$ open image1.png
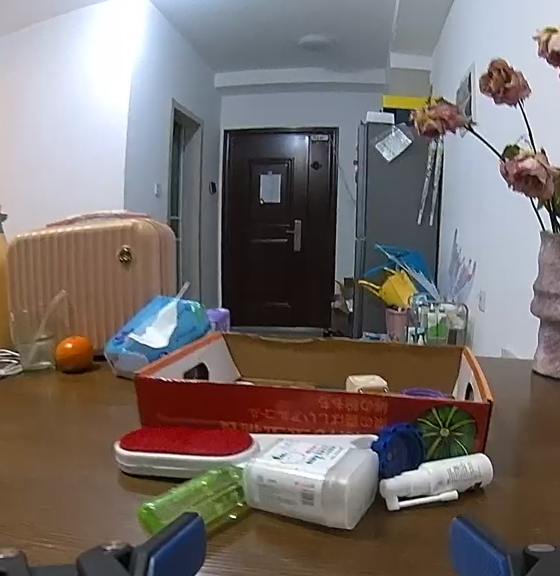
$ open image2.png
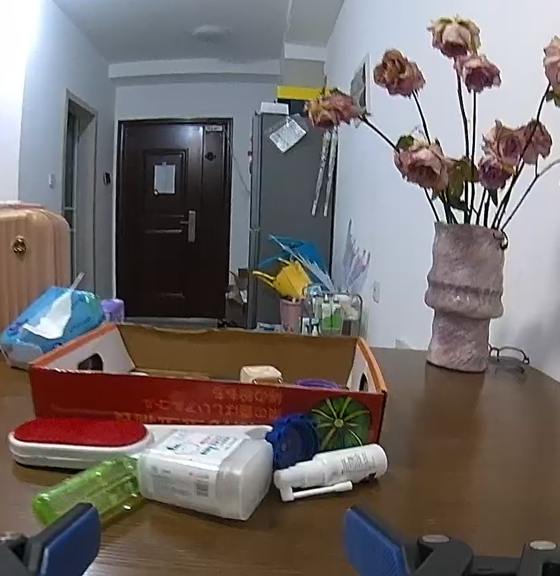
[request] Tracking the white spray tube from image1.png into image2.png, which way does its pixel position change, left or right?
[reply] Left.
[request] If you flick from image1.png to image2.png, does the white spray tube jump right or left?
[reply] Left.
